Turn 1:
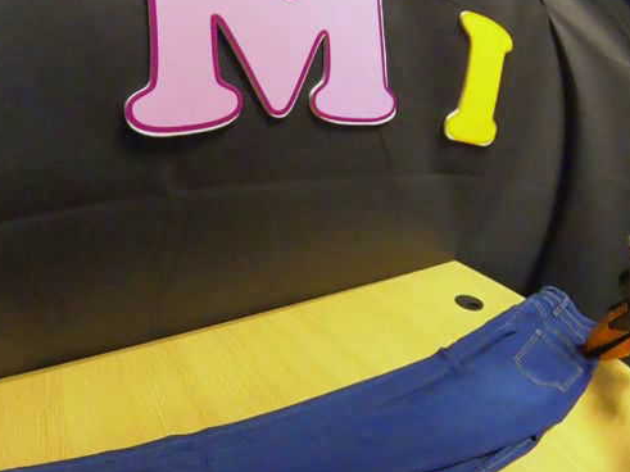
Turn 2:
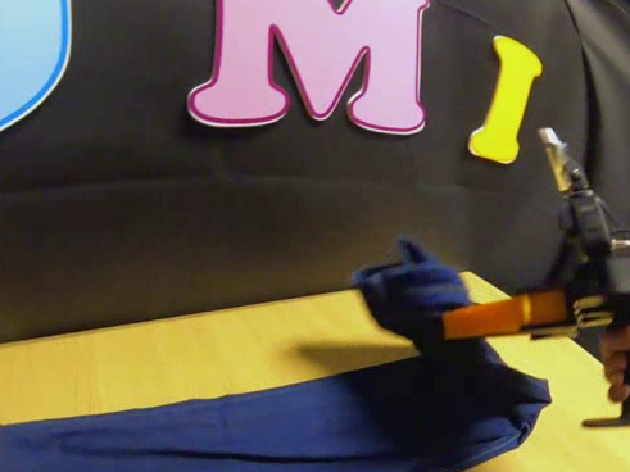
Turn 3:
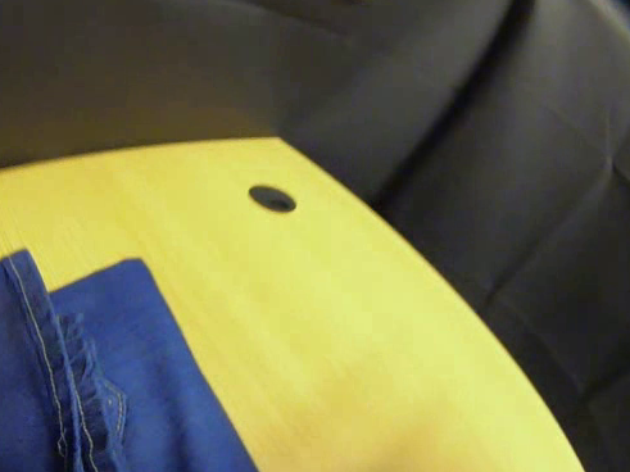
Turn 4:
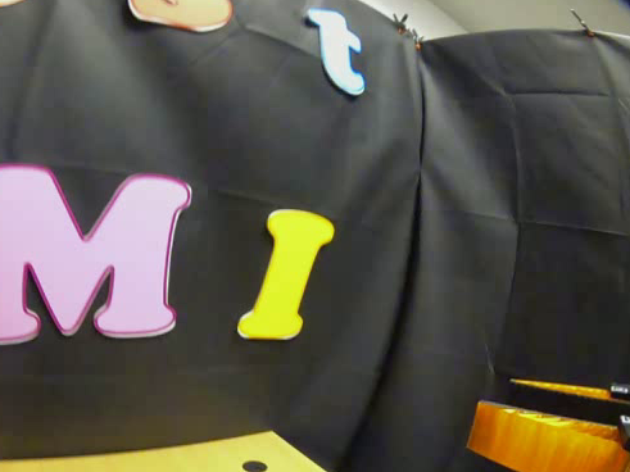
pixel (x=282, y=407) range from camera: 0.833 metres
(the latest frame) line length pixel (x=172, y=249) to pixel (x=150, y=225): 0.060 metres
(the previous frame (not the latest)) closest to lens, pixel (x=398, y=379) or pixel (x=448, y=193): pixel (x=398, y=379)
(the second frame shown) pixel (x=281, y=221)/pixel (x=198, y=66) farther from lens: pixel (x=281, y=221)
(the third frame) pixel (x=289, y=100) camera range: 0.458 metres
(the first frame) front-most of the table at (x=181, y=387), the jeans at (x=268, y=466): the jeans
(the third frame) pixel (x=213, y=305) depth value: 0.271 metres
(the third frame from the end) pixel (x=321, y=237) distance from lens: 0.596 metres
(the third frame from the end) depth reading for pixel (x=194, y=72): 0.379 metres
